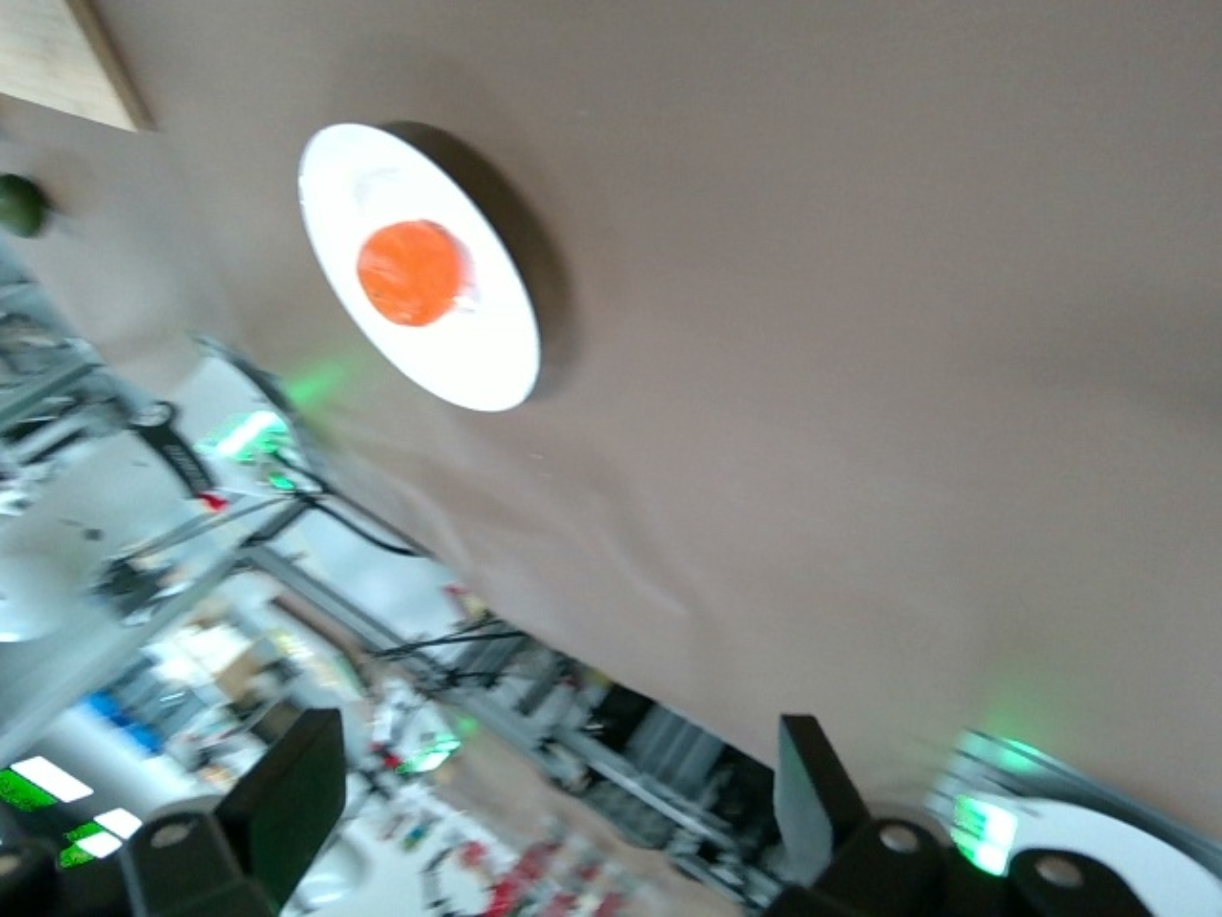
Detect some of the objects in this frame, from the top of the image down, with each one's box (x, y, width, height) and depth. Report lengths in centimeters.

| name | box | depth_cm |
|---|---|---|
| wooden board | [0, 0, 147, 130] | 66.3 |
| white plate | [298, 124, 242, 287] | 51.1 |
| orange round fruit | [357, 220, 109, 107] | 49.4 |

